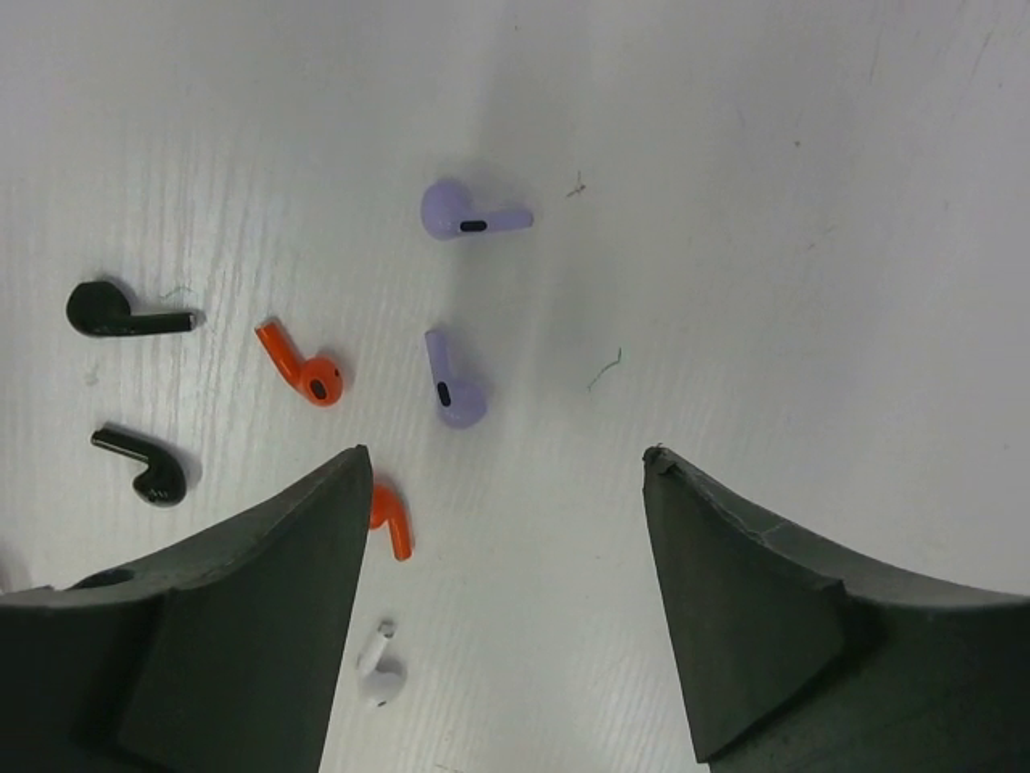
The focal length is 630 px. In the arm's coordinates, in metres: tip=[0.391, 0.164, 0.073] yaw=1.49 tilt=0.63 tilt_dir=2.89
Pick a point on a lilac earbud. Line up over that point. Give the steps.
Lilac earbud: pixel (448, 216)
Going straight down, the gripper lands at: (486, 392)
Offset right in the picture: about -0.011 m
Offset up in the picture: about 0.055 m
Picture right, in the arm's axes = (cos(yaw), sin(yaw)) = (cos(1.49), sin(1.49)) = (0.081, 0.997)
Picture up, in the arm's axes = (-sin(yaw), cos(yaw)) = (-0.997, 0.081)
Move = offset right * picture right + offset up * picture up = -0.011 * (0.081, 0.997) + 0.055 * (-0.997, 0.081) = (-0.056, -0.007) m
Target = tip + move = (0.391, 0.164) + (-0.056, -0.007) = (0.335, 0.157) m
Length of the move = sqrt((-0.056)^2 + (-0.007)^2) = 0.056 m
Lined up before the move (within 0.02 m)? 0.056 >= 0.02, so no
